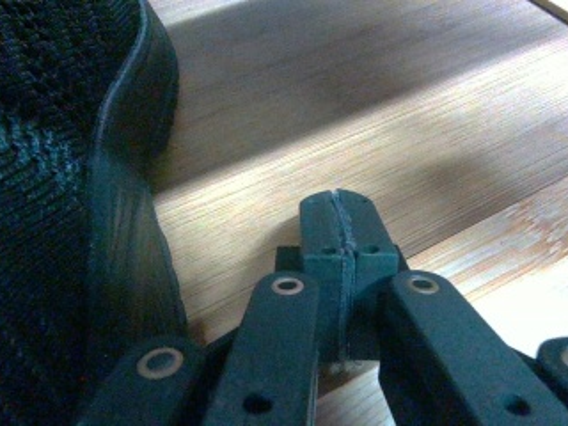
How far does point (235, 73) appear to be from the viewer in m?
0.161

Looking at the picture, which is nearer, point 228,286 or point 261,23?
point 228,286

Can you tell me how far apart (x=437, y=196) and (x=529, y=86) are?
66 millimetres

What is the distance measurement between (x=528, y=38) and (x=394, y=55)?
0.057m

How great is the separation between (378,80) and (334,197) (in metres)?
0.080

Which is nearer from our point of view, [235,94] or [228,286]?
[228,286]

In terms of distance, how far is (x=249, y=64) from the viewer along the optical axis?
16.3 centimetres

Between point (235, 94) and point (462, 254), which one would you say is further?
point (235, 94)

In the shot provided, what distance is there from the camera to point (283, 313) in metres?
0.062

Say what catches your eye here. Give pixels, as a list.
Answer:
- black knit shoe (18, 178)

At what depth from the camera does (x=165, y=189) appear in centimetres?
13.1

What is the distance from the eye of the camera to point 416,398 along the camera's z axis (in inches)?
2.36

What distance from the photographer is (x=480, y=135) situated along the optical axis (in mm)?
133

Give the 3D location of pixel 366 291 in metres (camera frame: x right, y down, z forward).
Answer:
(0.016, 0.016, 0.076)

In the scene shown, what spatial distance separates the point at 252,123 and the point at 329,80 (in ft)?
0.120

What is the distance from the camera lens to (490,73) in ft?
0.487

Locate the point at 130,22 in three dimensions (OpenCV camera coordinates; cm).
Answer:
(-5.0, -6.3, 12.8)

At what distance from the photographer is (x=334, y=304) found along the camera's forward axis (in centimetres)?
7.7
